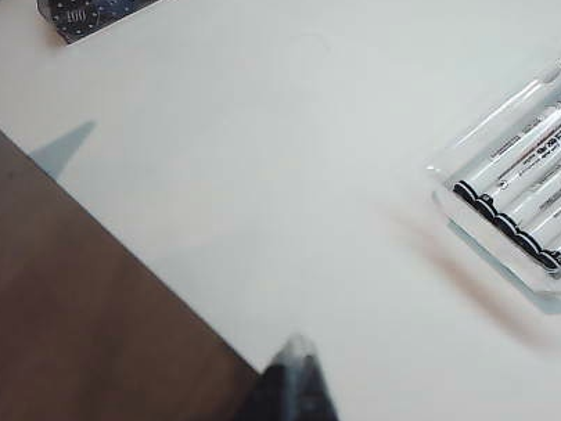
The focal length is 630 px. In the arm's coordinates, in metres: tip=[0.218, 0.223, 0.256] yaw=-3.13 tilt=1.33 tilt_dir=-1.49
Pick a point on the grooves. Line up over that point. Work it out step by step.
Grooves: at (553, 155)
Going straight down, the gripper lands: below the image
Gap right in the image ≈ 0.067 m
Gap up in the image ≈ 0.197 m
Image right, in the arm's axes = (cos(yaw), sin(yaw)) = (cos(-3.13), sin(-3.13)) = (-1.000, -0.012)
Image up, in the arm's axes = (-sin(yaw), cos(yaw)) = (0.012, -1.000)
Move = gap right × image right + gap up × image up = 0.067 × (-1.000, -0.012) + 0.197 × (0.012, -1.000) = (-0.065, -0.198) m
New position = tip + move = (0.218, 0.223) + (-0.065, -0.198) = (0.153, 0.025) m
Length of the move = √((-0.065)² + (-0.198)²) = 0.208 m
Lined up before the move (within 0.02 m)? 0.208 ≥ 0.02, so no
